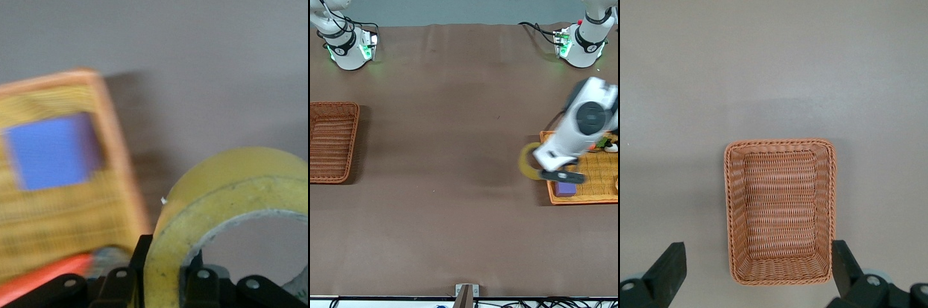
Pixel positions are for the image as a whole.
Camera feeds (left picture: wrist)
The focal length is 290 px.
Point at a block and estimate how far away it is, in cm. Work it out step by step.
Position in the image: (50, 151)
Opposite edges: (46, 120), (60, 185)
Span in the image = sqrt((60 - 46)**2 + (185 - 120)**2) = 66 px
Actual span ~ 6.0 cm
Depth = focal length * actual span / span in the image = 290 * 6.0 / 66 = 26.4 cm
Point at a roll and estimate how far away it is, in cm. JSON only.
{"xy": [267, 196], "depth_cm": 11.2}
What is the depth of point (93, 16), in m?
0.297
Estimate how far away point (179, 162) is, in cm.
32.4
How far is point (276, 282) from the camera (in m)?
0.352
